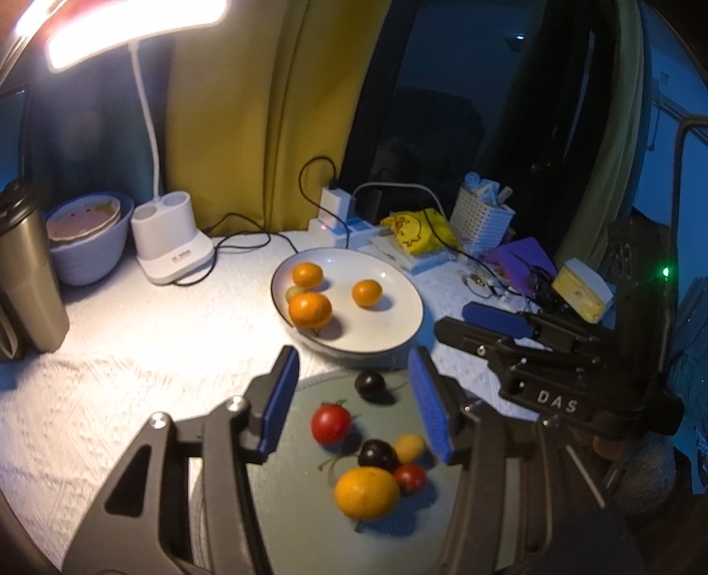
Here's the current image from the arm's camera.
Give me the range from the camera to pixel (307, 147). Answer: 0.353 meters.
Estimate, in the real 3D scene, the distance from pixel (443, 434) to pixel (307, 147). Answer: 0.386 meters.
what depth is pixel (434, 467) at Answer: 0.187 meters.
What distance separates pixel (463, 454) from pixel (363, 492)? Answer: 0.109 meters.
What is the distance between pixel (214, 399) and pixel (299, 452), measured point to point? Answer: 0.084 meters.
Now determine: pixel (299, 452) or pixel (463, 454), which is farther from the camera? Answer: Pixel (299, 452).
